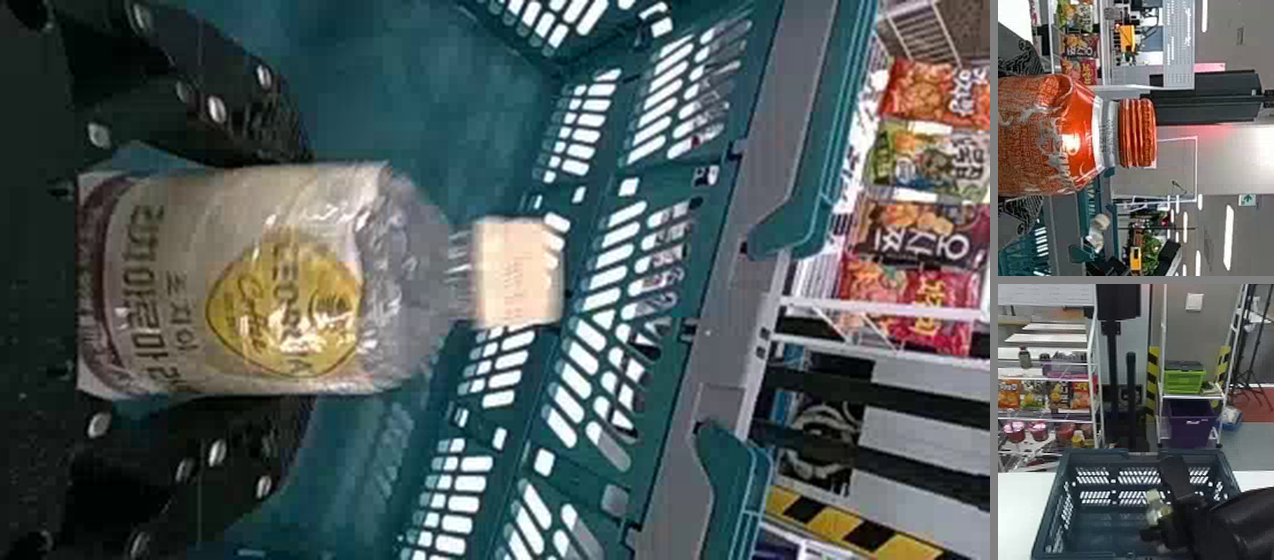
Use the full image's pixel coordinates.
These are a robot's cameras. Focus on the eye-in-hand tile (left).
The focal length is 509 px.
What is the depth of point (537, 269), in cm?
15.3
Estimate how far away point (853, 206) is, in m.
1.120
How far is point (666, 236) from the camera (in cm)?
27.2
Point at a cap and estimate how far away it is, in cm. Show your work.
Location: (519, 271)
Edges: (517, 218), (517, 327)
Apparent size = 327 - 218 = 109 px
Real size: about 3.3 cm
Distance = focal length * real size / apparent size = 509 * 3.3 / 109 = 15.4 cm
